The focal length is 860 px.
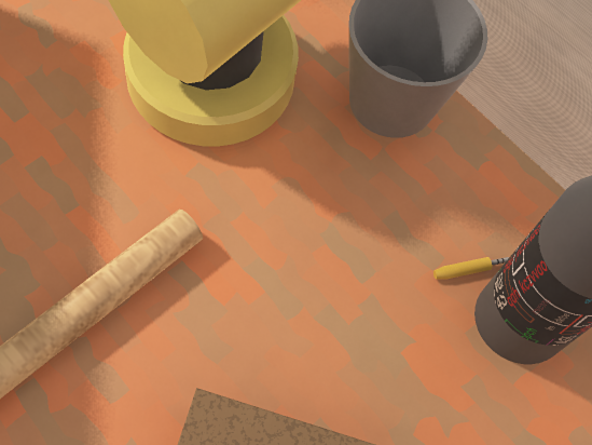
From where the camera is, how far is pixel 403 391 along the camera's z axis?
1.744 feet

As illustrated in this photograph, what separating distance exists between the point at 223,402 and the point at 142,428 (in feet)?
0.213

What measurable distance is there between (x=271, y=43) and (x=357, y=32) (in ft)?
0.198

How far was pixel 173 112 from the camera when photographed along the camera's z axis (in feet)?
1.846

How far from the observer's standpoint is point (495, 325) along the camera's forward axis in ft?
1.733

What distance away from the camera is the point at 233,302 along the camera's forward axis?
54.5cm

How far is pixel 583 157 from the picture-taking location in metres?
0.802

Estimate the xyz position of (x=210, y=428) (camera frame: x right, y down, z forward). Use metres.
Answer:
(-0.047, 0.113, 0.466)

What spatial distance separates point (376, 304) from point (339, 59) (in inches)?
7.50

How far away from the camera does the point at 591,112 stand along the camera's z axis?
761mm

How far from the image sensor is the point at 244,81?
1.892 feet

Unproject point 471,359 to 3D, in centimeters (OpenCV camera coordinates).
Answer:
(11.0, 8.6, 54.5)

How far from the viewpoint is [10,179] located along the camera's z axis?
56.6 centimetres

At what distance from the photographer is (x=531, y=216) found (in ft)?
1.948

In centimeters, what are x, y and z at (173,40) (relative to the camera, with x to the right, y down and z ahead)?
(-7.2, -10.7, 50.2)
